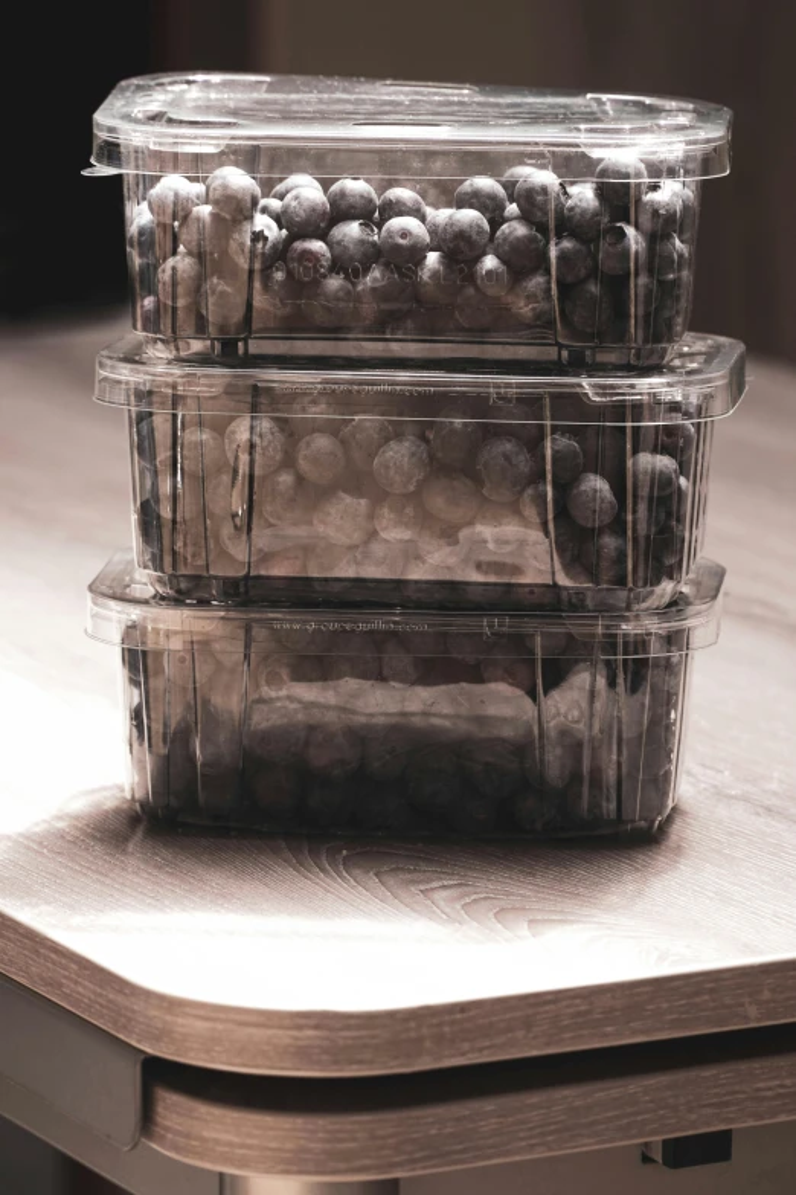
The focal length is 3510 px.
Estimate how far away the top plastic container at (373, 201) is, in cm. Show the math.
Edges: (92, 145), (729, 169)
True size ≈ 18.3 cm
Size in pixels = √((729 − 92)² + (169 − 145)²) = 637 px
Depth = focal length × true size / size in pixels = 3510 × 18.3 / 637 = 100.8 cm
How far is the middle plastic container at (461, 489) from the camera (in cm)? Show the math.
Edges: (95, 392), (747, 384)
True size ≈ 18.9 cm
Size in pixels = √((747 − 95)² + (392 − 384)²) = 652 px
Depth = focal length × true size / size in pixels = 3510 × 18.9 / 652 = 101.7 cm
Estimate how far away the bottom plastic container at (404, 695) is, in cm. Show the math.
Edges: (89, 632), (715, 636)
True size ≈ 18.5 cm
Size in pixels = √((715 − 89)² + (636 − 632)²) = 626 px
Depth = focal length × true size / size in pixels = 3510 × 18.5 / 626 = 103.7 cm
